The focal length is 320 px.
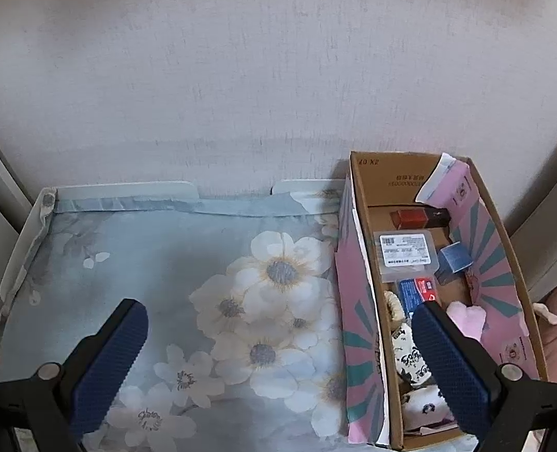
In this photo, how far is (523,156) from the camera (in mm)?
390

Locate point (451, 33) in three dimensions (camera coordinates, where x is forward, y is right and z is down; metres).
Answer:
(0.253, 0.186, -0.201)

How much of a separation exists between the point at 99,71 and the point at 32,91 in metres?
0.113

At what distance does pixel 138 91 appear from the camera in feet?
1.028

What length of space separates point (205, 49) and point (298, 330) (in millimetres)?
325

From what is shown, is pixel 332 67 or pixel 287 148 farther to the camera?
pixel 287 148

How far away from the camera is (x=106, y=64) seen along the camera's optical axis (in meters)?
0.279

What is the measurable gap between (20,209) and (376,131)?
56.5 centimetres

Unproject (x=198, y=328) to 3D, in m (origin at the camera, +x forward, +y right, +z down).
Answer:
(0.357, -0.094, 0.123)

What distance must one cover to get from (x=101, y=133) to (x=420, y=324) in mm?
411

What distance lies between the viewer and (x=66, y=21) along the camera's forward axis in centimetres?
22.6

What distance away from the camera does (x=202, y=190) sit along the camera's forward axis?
0.451 meters

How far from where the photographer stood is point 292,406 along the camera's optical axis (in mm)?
305

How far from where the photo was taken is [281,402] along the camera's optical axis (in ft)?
1.008

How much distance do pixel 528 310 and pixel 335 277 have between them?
0.800 feet

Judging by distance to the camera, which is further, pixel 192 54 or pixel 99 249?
pixel 99 249

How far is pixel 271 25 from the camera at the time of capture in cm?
26.1

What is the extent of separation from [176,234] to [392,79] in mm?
347

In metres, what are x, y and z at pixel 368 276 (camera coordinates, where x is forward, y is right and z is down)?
(0.283, 0.083, 0.047)

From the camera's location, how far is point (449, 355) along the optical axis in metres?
0.080

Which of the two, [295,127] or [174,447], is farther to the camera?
[295,127]
